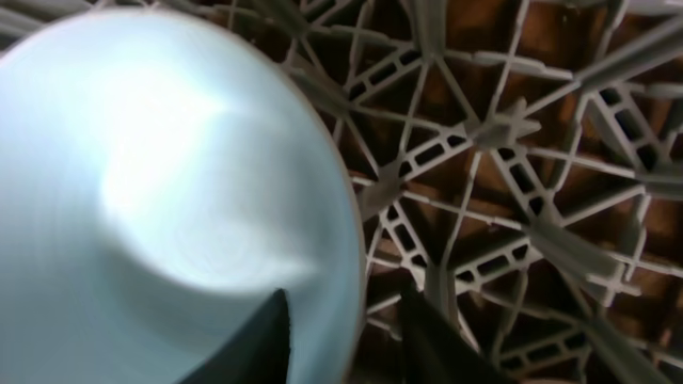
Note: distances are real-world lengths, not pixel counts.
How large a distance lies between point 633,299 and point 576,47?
124 mm

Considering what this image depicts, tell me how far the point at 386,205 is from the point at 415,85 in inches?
2.51

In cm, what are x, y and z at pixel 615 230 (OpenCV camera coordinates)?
(13.1, 1.9, 16.2)

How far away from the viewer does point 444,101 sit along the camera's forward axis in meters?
0.177

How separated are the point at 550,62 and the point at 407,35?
0.229 feet

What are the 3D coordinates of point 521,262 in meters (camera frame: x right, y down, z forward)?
(0.089, 0.035, 0.168)

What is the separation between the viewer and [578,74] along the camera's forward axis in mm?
155

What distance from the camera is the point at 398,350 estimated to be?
203 millimetres

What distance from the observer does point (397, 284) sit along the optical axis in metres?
0.194

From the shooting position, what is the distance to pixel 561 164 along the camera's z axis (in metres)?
0.160

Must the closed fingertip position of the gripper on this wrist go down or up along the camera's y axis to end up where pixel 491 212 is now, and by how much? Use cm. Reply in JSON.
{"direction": "up", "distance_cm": 2.3}

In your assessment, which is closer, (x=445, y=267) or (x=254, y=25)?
(x=445, y=267)

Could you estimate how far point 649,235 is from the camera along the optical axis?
161 millimetres

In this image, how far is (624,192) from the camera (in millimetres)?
154

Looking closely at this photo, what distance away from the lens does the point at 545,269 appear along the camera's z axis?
0.171m

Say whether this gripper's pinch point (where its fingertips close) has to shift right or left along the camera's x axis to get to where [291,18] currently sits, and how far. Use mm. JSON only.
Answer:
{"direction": "left", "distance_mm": 26}

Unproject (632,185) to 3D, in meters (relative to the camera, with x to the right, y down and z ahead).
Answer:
(0.132, -0.002, 0.153)

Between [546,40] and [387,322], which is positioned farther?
[387,322]

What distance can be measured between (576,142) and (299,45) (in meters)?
0.148

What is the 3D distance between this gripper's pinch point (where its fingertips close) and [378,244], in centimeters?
9.7

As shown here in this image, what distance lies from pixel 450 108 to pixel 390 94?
3.2 centimetres

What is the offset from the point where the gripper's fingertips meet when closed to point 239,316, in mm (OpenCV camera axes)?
(-39, 16, 44)

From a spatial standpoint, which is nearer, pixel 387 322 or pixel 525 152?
pixel 525 152

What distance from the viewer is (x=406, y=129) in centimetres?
17.8

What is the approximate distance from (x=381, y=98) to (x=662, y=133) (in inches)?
4.97
